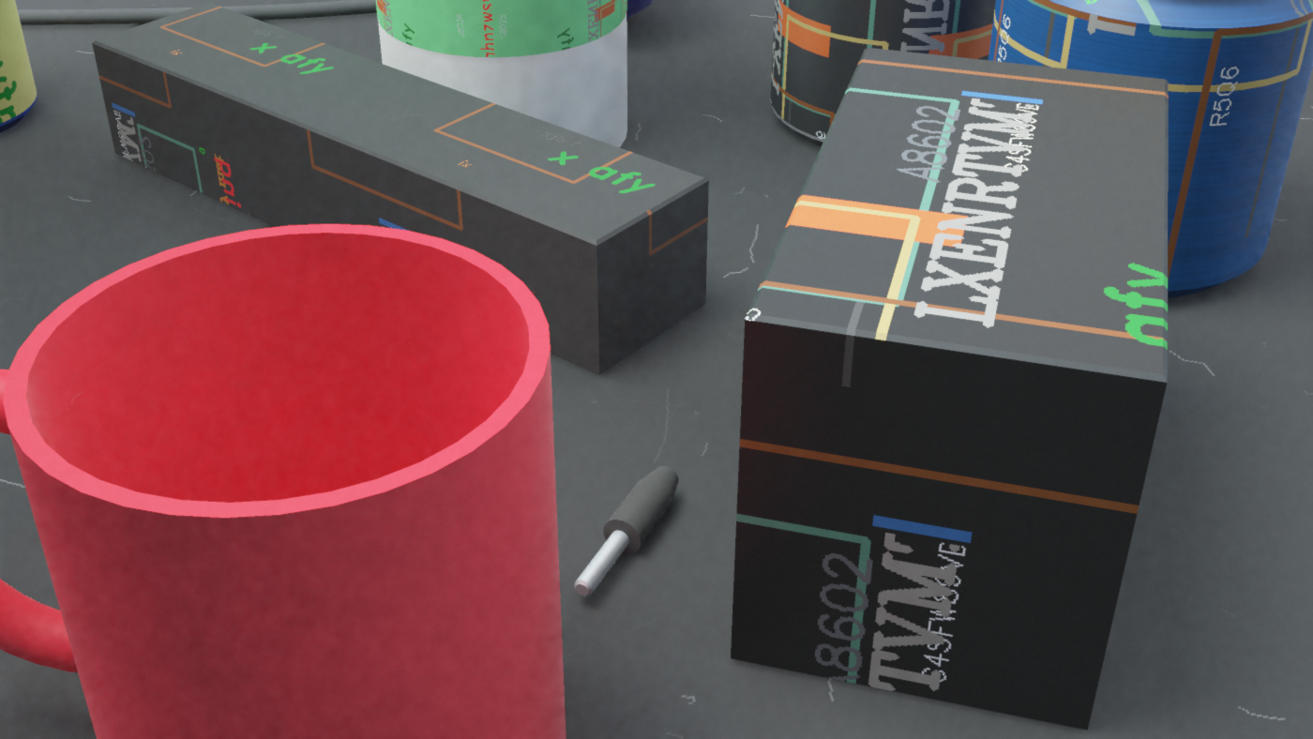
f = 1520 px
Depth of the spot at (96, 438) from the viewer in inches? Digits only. 9.5
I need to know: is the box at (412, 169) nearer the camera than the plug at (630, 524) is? Nope.
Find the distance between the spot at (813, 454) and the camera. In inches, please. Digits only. 10.2
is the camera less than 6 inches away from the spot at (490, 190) Nope.
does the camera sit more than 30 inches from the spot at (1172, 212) Nope.
